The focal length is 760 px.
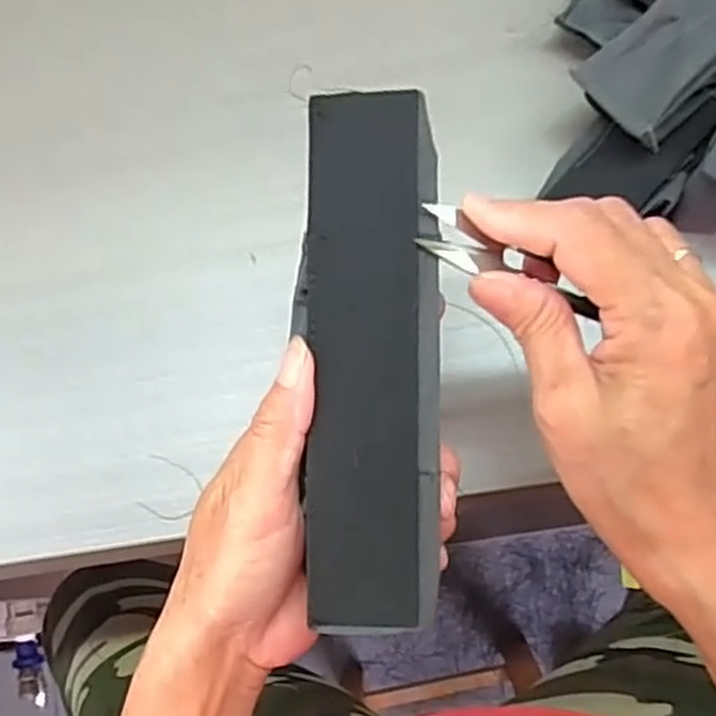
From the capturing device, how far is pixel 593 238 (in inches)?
9.52

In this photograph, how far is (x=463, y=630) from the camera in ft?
3.38

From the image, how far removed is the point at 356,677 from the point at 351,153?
0.88 metres

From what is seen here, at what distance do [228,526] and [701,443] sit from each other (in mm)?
158

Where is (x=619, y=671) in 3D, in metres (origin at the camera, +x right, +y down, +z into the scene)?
(0.164, 0.197, 0.449)

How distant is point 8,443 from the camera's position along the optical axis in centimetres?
39.9

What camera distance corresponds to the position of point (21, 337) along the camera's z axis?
0.42 m

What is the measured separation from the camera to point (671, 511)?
24.0cm

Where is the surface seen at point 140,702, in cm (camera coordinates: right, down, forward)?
(-8.2, 13.0, 26.9)

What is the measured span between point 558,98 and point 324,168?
18.3cm

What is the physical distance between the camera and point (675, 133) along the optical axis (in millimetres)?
380

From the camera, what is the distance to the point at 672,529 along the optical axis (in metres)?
0.24

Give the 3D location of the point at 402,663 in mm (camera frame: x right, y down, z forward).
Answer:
(62, 431, 1013)

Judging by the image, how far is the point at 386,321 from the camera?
26.4 centimetres

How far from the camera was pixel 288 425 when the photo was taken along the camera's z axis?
0.839ft

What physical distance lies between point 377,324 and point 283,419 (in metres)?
0.04

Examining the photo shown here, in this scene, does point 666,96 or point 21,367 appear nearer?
point 666,96

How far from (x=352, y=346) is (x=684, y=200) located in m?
0.20

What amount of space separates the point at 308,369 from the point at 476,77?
226 millimetres
